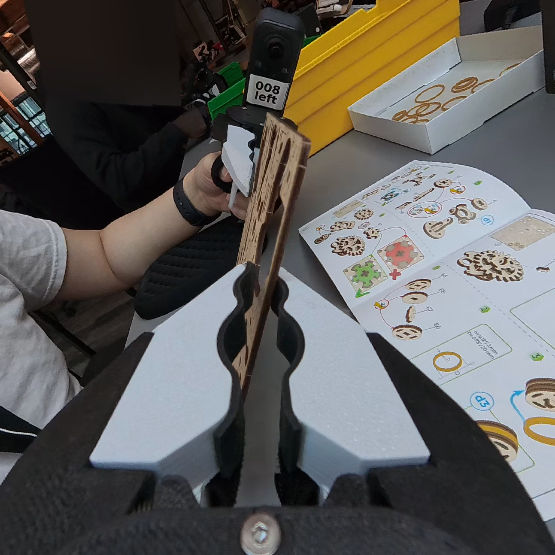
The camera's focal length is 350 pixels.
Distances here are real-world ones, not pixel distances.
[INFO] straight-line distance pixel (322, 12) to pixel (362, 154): 97.0 cm
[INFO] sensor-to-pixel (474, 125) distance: 35.8 cm
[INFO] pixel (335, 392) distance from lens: 7.7 cm
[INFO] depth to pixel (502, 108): 35.7 cm
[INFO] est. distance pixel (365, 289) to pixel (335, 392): 19.2 cm
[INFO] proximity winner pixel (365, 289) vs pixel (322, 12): Pixel (365, 289)
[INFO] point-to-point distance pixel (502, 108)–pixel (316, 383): 39.7 cm
